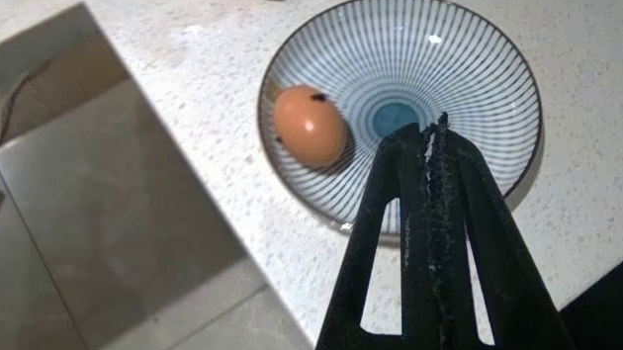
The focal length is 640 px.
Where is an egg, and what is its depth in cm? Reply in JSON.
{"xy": [310, 127], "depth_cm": 38.8}
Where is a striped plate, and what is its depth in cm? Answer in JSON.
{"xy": [402, 55], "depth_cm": 45.0}
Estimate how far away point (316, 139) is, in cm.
38.8
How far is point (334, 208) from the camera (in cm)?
39.6
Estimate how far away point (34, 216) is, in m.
1.328
